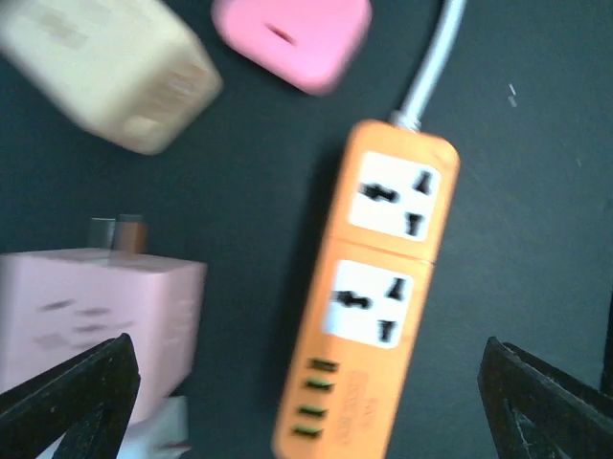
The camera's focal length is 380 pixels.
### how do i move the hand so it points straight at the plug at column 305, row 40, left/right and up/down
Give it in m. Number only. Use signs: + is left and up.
(0.004, 0.077)

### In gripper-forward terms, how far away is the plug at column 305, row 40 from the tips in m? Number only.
0.132

